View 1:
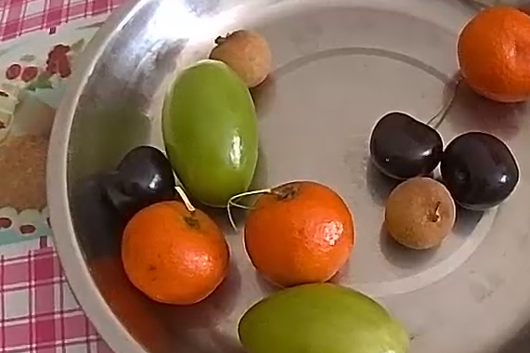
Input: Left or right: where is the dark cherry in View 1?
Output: left
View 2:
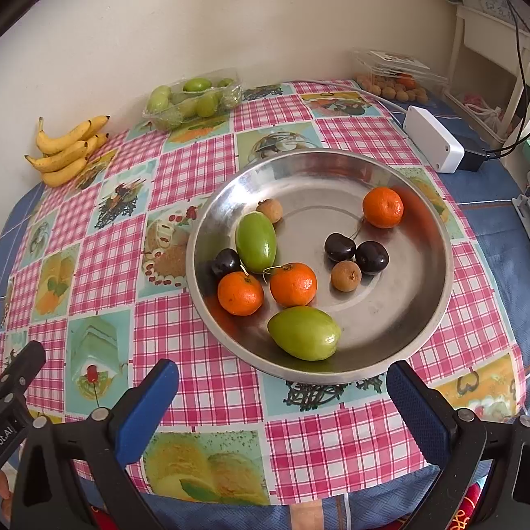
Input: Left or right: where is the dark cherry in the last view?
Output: right
